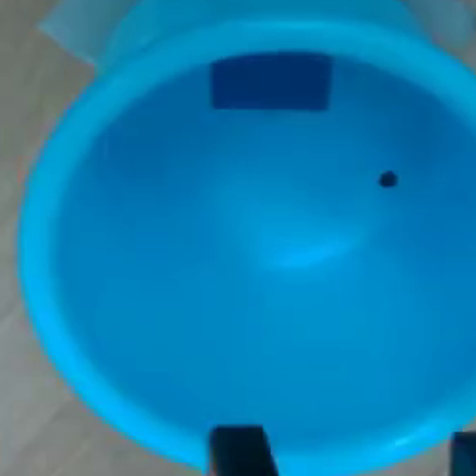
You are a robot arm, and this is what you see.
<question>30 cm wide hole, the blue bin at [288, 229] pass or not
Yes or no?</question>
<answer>Yes.</answer>
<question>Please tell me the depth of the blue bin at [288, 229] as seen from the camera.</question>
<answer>29.3 cm.</answer>
